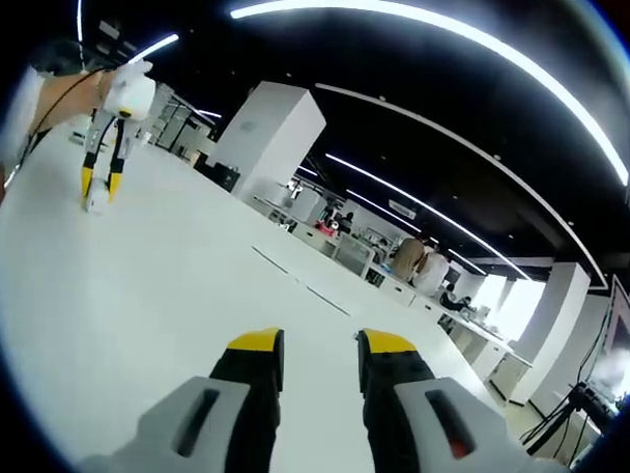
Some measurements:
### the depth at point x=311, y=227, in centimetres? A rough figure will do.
286 cm.

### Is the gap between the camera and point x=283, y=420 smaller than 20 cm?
Yep.

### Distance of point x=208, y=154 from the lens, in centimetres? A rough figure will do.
333 cm.

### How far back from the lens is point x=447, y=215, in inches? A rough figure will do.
171 in.

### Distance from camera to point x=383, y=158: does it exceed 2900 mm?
Yep.

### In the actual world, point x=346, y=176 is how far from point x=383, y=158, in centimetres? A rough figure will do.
100 cm.

